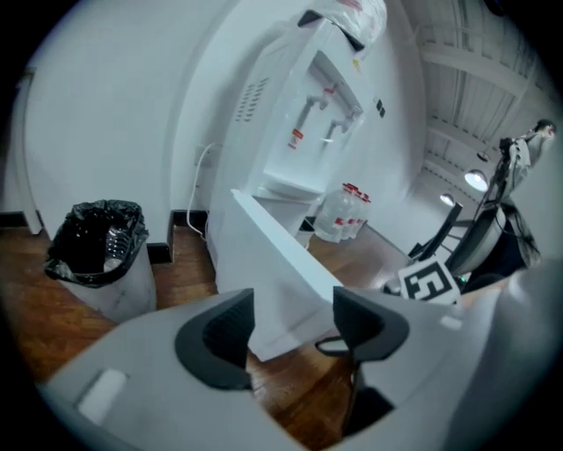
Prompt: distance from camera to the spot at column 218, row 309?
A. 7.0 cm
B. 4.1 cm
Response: A

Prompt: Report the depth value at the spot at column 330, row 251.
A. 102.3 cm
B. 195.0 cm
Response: A

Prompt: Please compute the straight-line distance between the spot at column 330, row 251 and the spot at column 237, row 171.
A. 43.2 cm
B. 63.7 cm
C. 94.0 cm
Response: C

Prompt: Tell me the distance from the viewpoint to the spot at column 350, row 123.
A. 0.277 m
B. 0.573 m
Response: A

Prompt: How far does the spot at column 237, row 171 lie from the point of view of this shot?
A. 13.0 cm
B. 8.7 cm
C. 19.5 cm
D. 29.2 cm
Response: D

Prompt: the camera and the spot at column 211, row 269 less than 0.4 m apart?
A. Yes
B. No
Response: B

